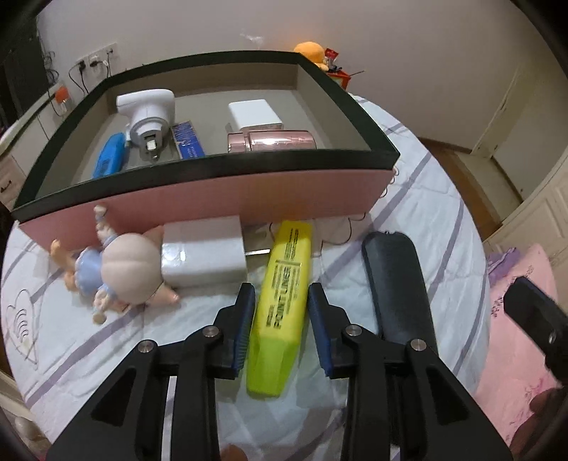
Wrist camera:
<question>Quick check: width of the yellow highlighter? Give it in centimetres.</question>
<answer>2.4</answer>
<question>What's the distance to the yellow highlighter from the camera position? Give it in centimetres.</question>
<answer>10.4</answer>
